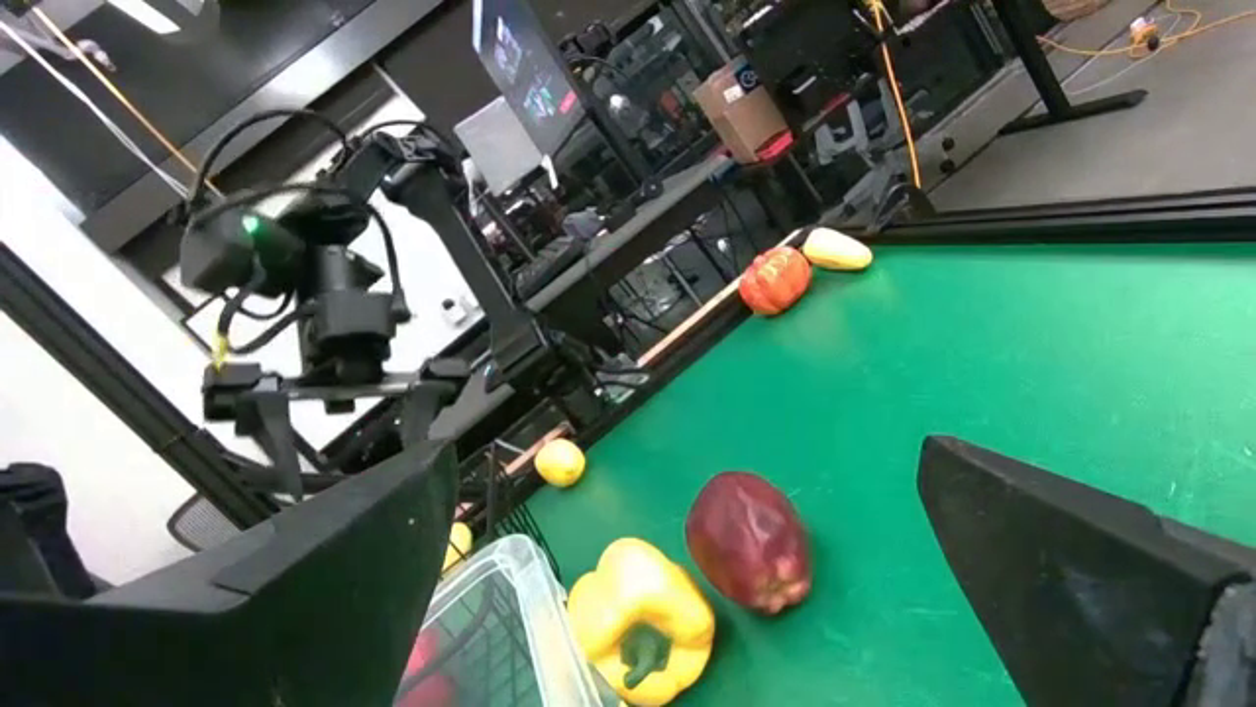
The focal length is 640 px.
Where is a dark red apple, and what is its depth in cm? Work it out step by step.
Pixel: (746, 544)
Edge pixels: (698, 490), (804, 596)
Apparent size = √((804 − 698)² + (596 − 490)²) = 150 px
Real size ≈ 7.9 cm
Depth = focal length × real size / apparent size = 640 × 7.9 / 150 = 33.7 cm
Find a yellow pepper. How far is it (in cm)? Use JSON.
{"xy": [638, 613], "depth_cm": 32.4}
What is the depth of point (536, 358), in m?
0.723
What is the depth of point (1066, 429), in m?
0.318
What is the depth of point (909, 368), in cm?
45.7
